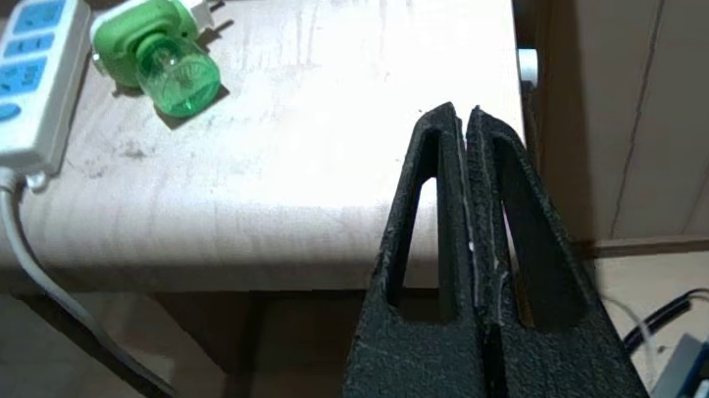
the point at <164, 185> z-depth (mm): 402
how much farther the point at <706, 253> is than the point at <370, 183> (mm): 775
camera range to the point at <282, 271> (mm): 395
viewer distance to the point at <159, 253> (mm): 401
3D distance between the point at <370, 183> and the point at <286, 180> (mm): 52
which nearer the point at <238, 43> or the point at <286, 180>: point at <286, 180>
